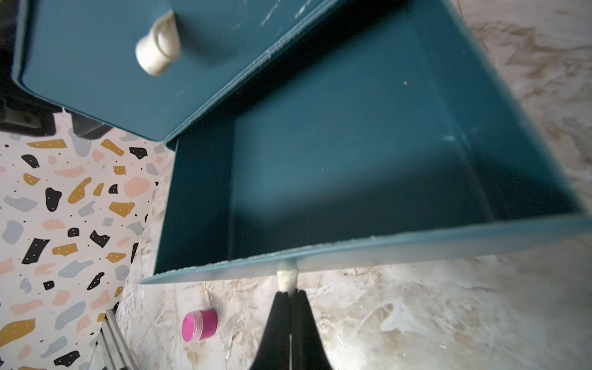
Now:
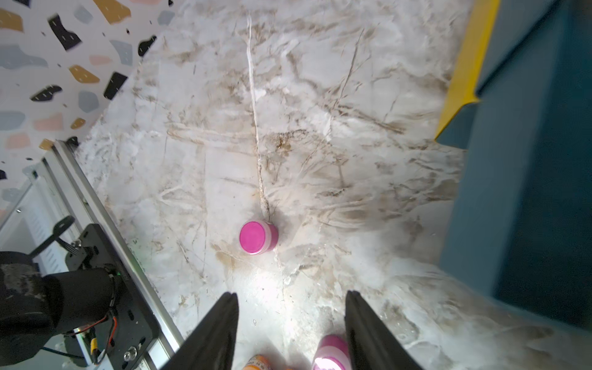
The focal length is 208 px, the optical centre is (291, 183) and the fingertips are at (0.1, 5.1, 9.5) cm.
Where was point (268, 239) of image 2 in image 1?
[200, 323]
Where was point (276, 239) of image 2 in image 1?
[216, 321]
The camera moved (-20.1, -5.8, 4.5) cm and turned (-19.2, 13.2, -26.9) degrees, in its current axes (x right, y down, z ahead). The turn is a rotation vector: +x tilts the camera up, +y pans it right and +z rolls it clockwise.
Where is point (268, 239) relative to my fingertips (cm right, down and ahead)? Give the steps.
Match in image 1: (200, 323)
Lens distortion: small
Without the rotation = (200, 323) rotated by (19.2, -13.2, 26.9) degrees = (110, 188)
Parallax in x = 110 - 268 = -158 px
Pixels from centre = 110 - 291 = -181 px
Depth = (focal length * move right - pixels from centre * move ahead) / parallax = (208 * (-20.1) - (-181) * 4.5) / (-158) = (-4180.8 - (-814.5)) / (-158) = -3366.3 / (-158) = 21.3 cm
Right of the camera ≈ -2.4 cm
Down from the camera ≈ 5.3 cm
From the fingertips = (right, down, depth) - fingertips = (-2.4, 5.3, 21.3) - (0.1, 5.1, 9.5) = (-2.5, 0.2, 11.8) cm
Between the fingers? no
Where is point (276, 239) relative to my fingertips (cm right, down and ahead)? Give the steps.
Match in image 1: (216, 321)
Lens distortion: small
Without the rotation = (216, 321) rotated by (19.2, -13.2, 26.9) degrees = (129, 192)
Parallax in x = 129 - 276 = -147 px
Pixels from centre = 129 - 291 = -162 px
Depth = (focal length * move right - pixels from centre * move ahead) / parallax = (208 * (-20.1) - (-162) * 4.5) / (-147) = (-4180.8 - (-729)) / (-147) = -3451.8 / (-147) = 23.5 cm
Right of the camera ≈ -1.7 cm
Down from the camera ≈ 5.9 cm
From the fingertips = (right, down, depth) - fingertips = (-1.7, 5.9, 23.5) - (0.1, 5.1, 9.5) = (-1.8, 0.8, 14.0) cm
Between the fingers? no
